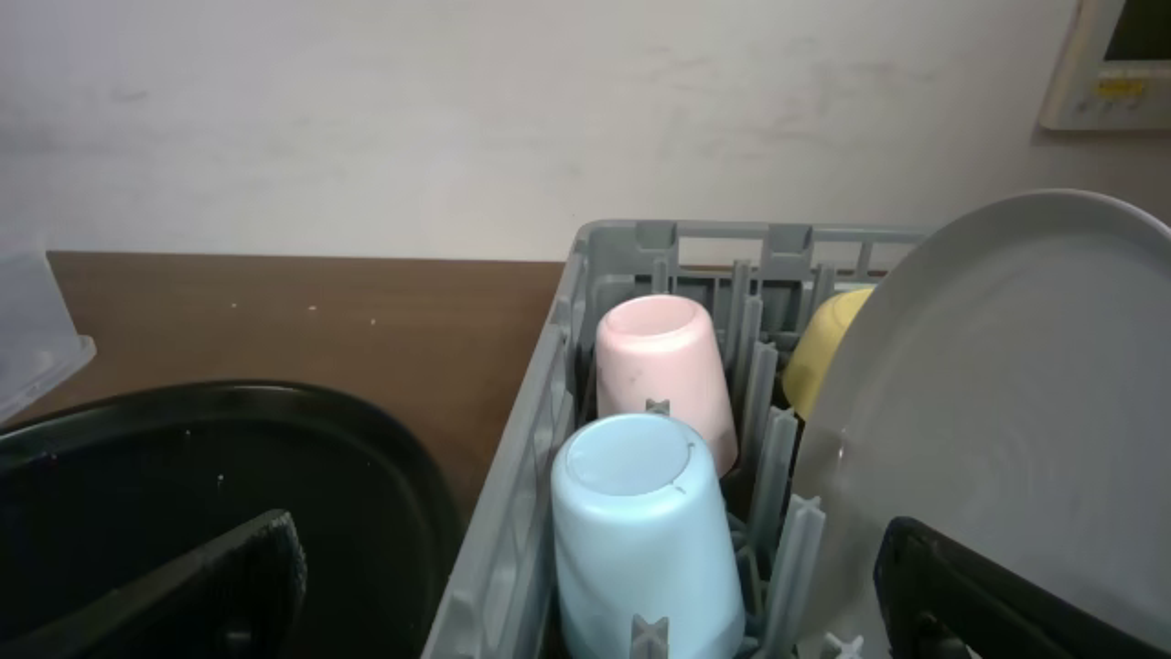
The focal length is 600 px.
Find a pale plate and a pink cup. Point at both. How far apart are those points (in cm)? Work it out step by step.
Pale plate: pixel (990, 429), depth ~ 20.3 cm
Pink cup: pixel (655, 354), depth ~ 27.5 cm
Offset in the image plane ~ 10.9 cm
Depth offset = 27.5 - 20.3 = 7.2 cm
Distance = sqrt(offset in the image plane**2 + depth offset**2) = sqrt(10.9**2 + 7.2**2) = 13.1 cm
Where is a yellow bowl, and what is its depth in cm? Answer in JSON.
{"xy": [802, 376], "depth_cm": 32.2}
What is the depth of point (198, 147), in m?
0.614
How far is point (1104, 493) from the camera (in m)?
0.162
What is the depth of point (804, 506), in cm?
20.1
